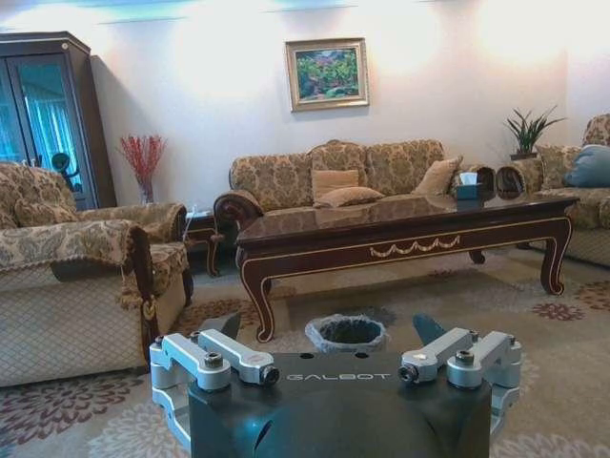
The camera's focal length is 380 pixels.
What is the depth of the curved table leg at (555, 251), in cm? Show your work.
Physical size ~ 38.2 cm
Endpoints: (550, 293), (560, 221)
Apparent size = sqrt((560 - 550)**2 + (293 - 221)**2) = 73 px
Depth = focal length * physical size / apparent size = 380 * 38.2 / 73 = 198.8 cm
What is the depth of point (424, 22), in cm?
374.9
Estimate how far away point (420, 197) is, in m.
2.563
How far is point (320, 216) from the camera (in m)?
2.205
